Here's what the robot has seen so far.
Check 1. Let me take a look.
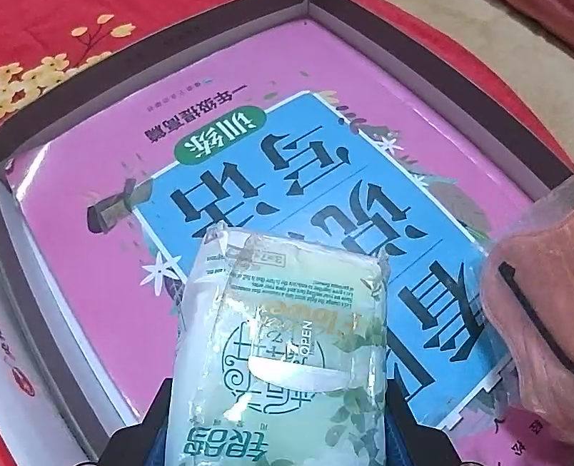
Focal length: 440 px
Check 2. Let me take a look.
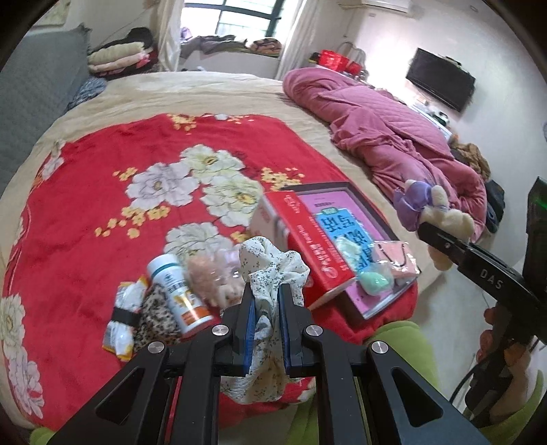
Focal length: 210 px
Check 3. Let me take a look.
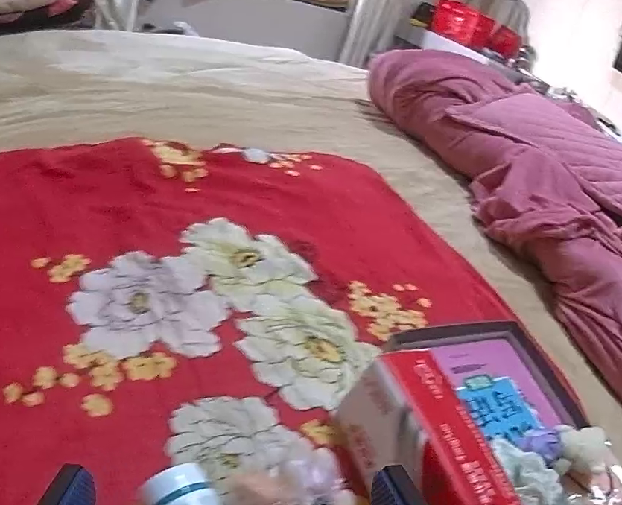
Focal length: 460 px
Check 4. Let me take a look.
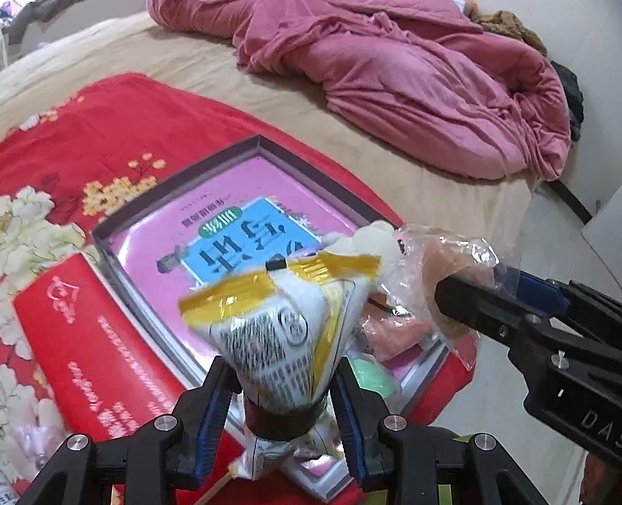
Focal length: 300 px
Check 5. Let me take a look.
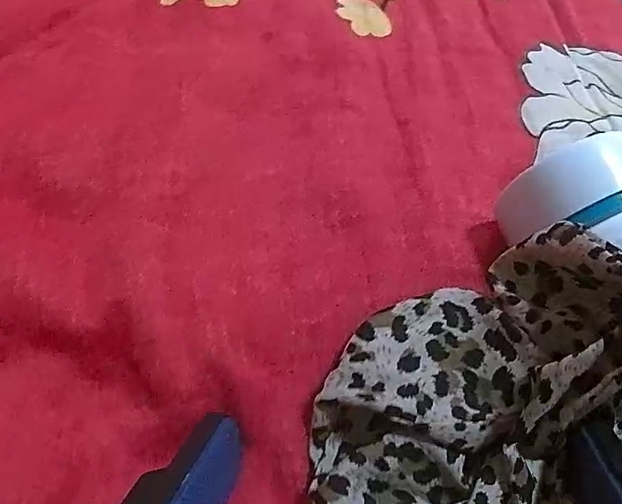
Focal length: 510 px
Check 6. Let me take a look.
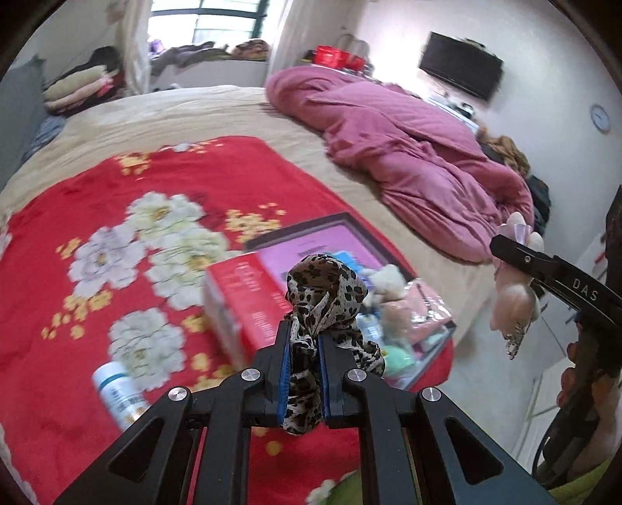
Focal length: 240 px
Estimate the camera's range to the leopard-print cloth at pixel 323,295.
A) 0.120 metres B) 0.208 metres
A
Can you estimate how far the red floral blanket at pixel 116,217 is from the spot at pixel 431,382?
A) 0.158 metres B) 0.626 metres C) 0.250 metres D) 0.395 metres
B
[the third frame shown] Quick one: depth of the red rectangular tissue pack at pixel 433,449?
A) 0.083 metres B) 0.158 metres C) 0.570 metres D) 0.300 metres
D
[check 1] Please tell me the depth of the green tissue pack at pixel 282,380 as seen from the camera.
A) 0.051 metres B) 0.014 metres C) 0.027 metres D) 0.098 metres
D
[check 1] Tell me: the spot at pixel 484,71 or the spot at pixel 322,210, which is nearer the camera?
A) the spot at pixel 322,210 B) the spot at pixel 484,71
A
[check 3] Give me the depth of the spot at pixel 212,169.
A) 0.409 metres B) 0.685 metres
B
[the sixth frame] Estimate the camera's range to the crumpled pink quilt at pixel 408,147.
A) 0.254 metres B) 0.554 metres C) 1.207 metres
B
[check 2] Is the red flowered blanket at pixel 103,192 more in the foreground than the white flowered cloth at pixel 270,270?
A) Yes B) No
B
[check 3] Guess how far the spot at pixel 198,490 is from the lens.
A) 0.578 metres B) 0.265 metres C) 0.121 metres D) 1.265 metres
B
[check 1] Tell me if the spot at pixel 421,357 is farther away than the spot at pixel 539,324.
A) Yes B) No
A
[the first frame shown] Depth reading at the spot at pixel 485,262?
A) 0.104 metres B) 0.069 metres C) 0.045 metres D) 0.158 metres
D
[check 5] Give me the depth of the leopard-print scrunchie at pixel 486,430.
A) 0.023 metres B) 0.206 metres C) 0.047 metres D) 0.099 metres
D
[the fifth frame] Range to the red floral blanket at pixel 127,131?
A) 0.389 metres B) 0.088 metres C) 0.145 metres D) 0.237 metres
C
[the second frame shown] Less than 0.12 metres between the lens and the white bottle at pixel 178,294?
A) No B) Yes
A
